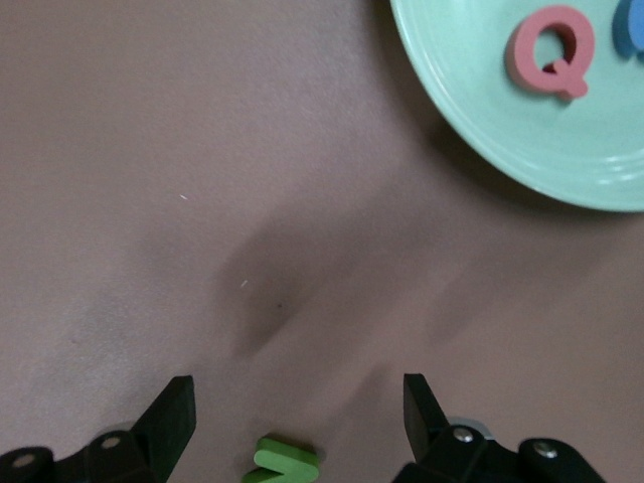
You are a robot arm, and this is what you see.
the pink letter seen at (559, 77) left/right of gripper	right
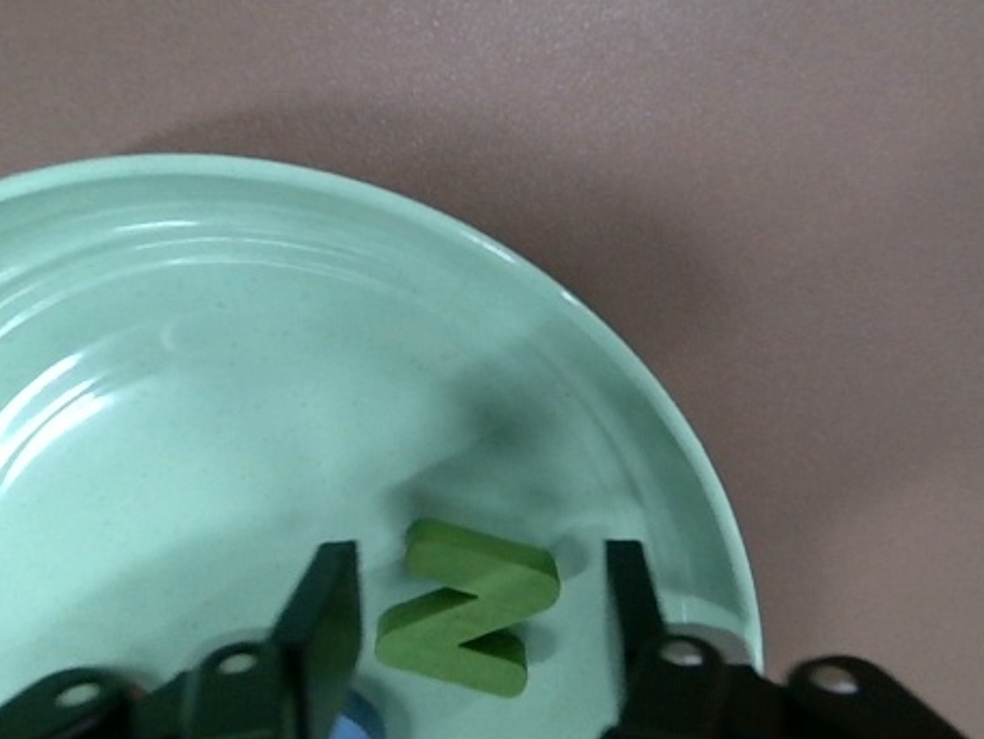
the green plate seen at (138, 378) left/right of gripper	left
